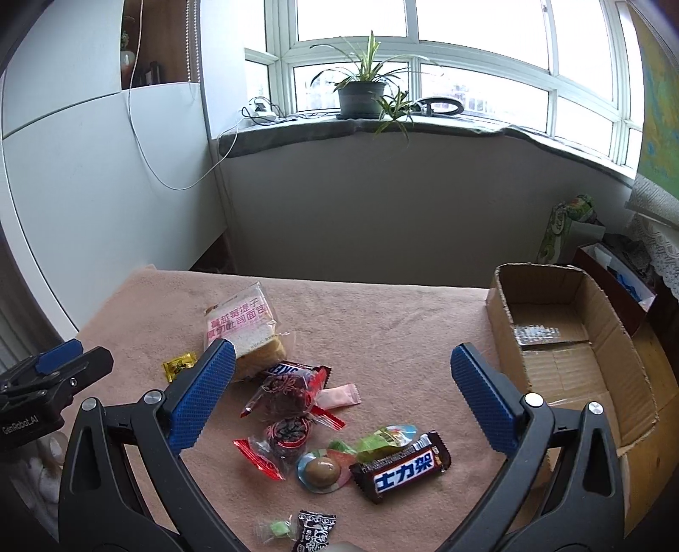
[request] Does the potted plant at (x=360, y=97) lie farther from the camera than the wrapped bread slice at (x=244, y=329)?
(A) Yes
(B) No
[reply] (A)
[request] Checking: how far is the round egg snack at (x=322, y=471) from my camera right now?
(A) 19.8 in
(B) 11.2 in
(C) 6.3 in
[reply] (C)
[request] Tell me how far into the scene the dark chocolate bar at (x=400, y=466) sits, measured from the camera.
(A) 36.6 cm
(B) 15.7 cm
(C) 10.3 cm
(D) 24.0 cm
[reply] (B)
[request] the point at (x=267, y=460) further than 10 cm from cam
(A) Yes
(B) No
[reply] (A)
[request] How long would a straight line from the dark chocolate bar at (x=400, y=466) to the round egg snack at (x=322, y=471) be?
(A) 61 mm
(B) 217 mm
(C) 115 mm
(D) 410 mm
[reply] (A)
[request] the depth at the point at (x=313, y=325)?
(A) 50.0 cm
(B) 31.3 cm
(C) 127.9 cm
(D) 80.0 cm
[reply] (B)
